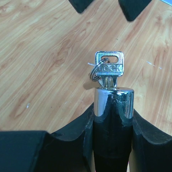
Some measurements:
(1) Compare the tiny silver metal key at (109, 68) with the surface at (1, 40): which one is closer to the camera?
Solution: the tiny silver metal key at (109, 68)
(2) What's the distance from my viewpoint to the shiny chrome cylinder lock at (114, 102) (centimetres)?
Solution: about 8.6 cm
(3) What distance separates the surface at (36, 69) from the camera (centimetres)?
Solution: about 34.0 cm
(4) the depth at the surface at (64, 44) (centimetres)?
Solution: about 37.8 cm
